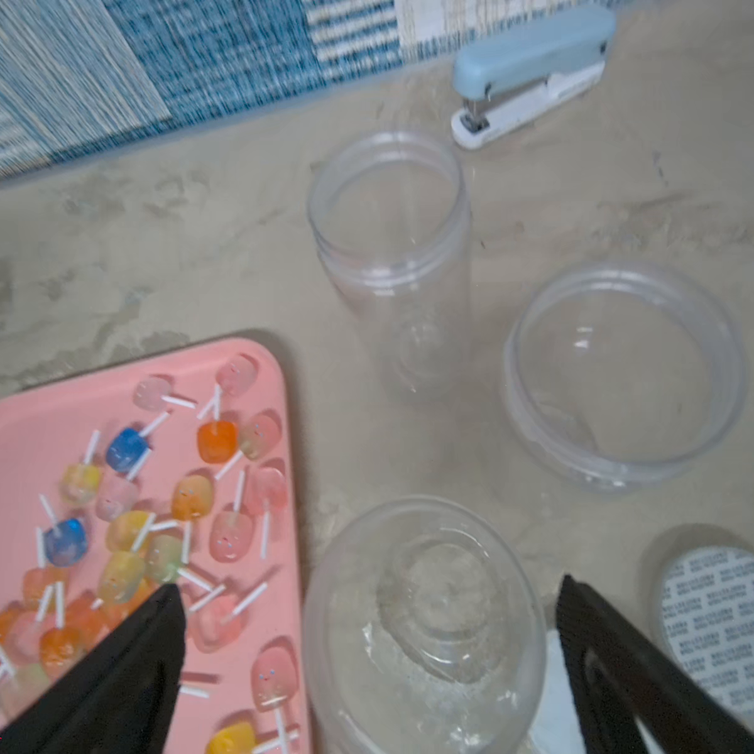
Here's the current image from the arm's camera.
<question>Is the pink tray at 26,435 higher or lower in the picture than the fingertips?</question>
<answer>Higher.</answer>
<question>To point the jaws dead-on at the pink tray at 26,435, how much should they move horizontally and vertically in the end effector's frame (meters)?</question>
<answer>Left by 0.230 m; down by 0.070 m.</answer>
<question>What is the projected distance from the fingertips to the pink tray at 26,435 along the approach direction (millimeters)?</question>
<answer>166 mm.</answer>
